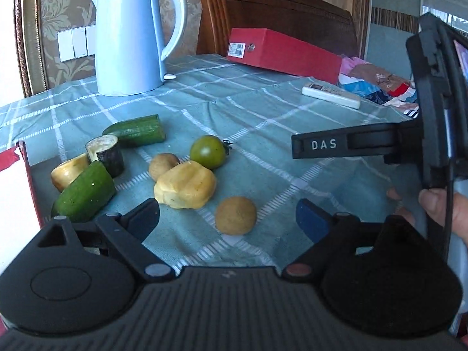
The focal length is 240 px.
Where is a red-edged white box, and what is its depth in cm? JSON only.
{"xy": [27, 177], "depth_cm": 15.1}
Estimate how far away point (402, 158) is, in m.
0.12
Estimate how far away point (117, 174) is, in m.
0.22
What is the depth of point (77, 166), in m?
0.19
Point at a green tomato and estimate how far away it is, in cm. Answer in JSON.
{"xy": [208, 152], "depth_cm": 22.8}
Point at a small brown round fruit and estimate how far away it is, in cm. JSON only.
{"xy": [235, 215], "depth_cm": 16.0}
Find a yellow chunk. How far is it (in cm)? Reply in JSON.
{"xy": [186, 185], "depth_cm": 18.2}
